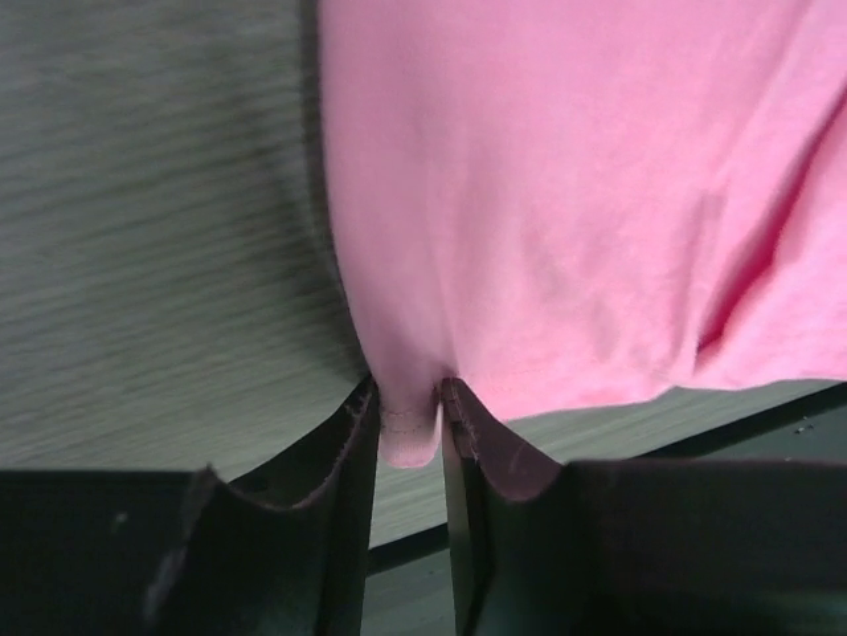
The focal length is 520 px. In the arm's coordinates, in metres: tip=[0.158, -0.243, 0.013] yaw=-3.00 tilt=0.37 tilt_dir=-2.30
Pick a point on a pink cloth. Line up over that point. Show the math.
Pink cloth: pixel (589, 195)
Where the gripper would land: (413, 384)
Gap right in the picture ~ 0.045 m
Gap up in the picture ~ 0.052 m
Picture right, in the arm's axes = (cos(yaw), sin(yaw)) = (cos(-3.00), sin(-3.00)) = (-0.990, -0.141)
Picture up, in the arm's axes = (-sin(yaw), cos(yaw)) = (0.141, -0.990)
Move = gap right * picture right + gap up * picture up = 0.045 * (-0.990, -0.141) + 0.052 * (0.141, -0.990) = (-0.037, -0.058) m
Goal = tip + move = (0.158, -0.243) + (-0.037, -0.058) = (0.121, -0.301) m
Distance to move = sqrt((-0.037)**2 + (-0.058)**2) = 0.069 m
Lined up already (within 0.02 m)? 0.069 >= 0.02, so no
